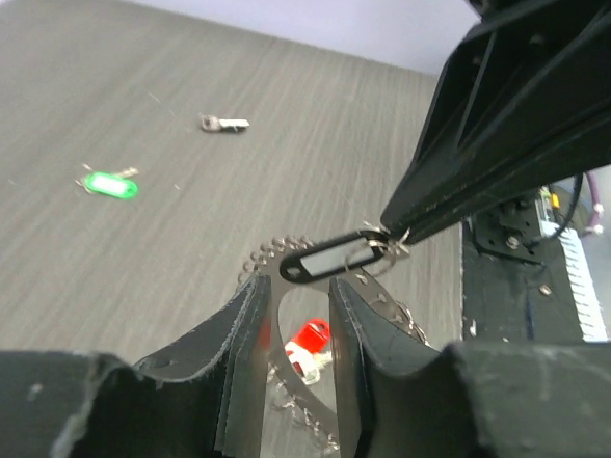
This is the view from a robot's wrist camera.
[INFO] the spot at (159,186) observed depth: 15.8 inches
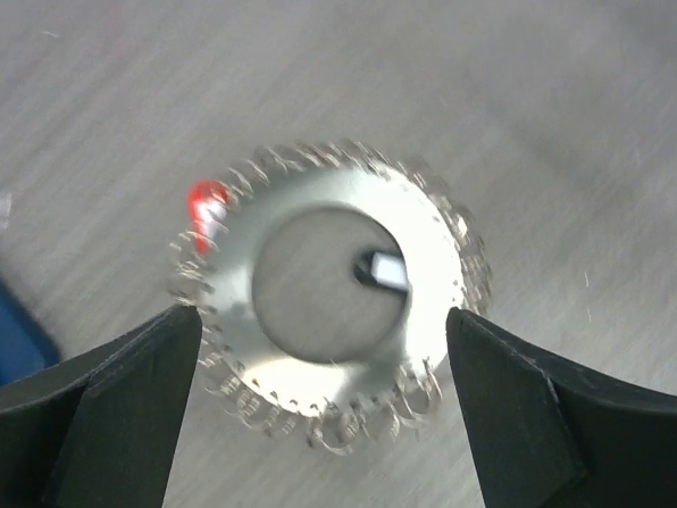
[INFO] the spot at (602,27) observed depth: 9.8 inches
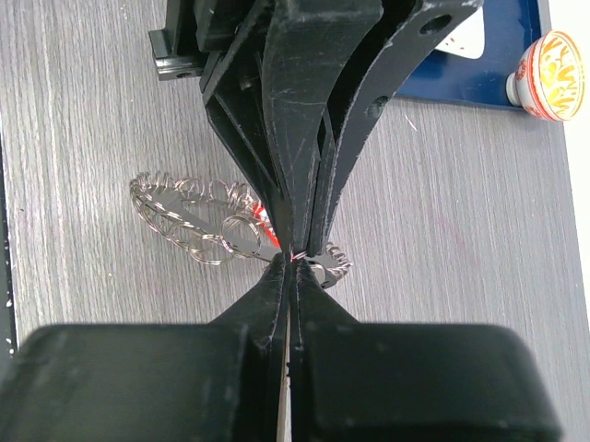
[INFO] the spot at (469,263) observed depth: 17.0 inches
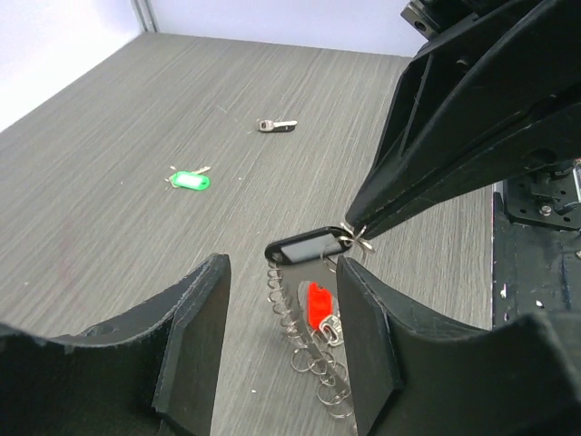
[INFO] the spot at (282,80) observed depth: 23.1 inches
